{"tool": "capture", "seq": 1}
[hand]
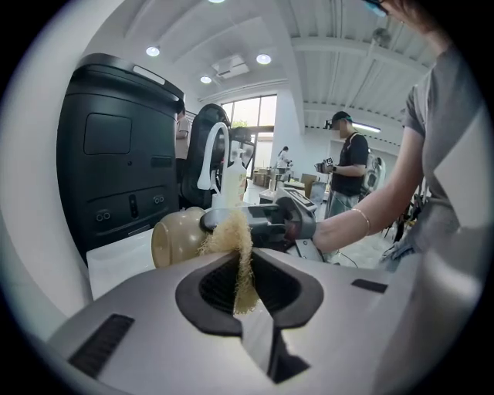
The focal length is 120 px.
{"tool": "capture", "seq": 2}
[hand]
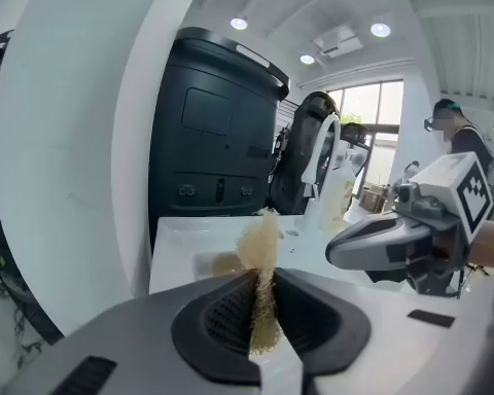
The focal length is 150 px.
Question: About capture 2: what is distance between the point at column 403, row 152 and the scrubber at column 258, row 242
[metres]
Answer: 5.28

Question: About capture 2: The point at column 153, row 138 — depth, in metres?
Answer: 0.40

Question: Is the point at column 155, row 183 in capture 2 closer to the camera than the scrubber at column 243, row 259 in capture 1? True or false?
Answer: False

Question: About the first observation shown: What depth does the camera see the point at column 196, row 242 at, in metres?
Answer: 0.11

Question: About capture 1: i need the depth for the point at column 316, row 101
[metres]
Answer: 2.59

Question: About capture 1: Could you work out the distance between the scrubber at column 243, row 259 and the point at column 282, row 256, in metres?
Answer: 0.03

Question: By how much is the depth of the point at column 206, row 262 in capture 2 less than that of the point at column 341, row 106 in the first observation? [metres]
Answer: 2.04

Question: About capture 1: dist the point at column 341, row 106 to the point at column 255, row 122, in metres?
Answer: 3.81

